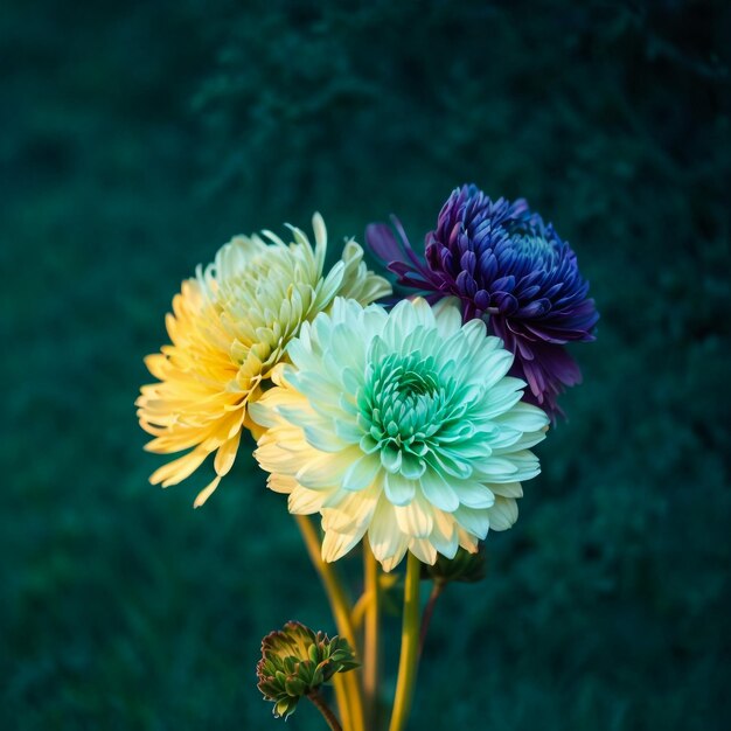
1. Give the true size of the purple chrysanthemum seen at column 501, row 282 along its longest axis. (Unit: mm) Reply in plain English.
The estimate for the length of the purple chrysanthemum seen at column 501, row 282 is 85 mm.
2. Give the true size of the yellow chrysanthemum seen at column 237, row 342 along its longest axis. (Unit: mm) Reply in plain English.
The estimate for the length of the yellow chrysanthemum seen at column 237, row 342 is 112 mm.
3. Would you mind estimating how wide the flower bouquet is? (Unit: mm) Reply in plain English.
Width-wise, the flower bouquet comes in at 140 mm.
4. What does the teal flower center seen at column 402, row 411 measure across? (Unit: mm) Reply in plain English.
The estimated width of the teal flower center seen at column 402, row 411 is 39 mm.
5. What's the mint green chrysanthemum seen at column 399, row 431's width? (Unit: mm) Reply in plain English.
The mint green chrysanthemum seen at column 399, row 431 measures 93 mm across.
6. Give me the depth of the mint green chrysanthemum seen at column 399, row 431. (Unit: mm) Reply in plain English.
The mint green chrysanthemum seen at column 399, row 431 has a depth from the camera of 443 mm.
